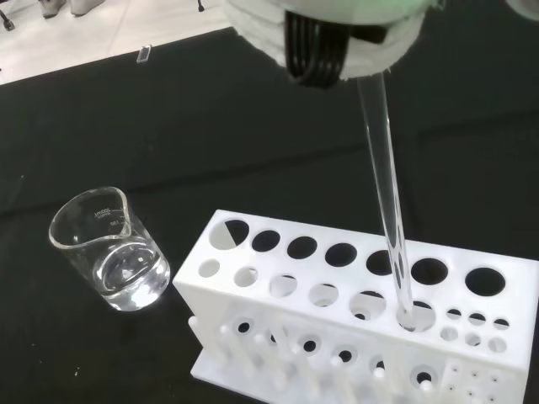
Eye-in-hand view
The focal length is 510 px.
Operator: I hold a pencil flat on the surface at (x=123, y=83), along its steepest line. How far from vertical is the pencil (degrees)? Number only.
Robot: 90
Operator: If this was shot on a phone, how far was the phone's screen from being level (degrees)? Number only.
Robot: 46
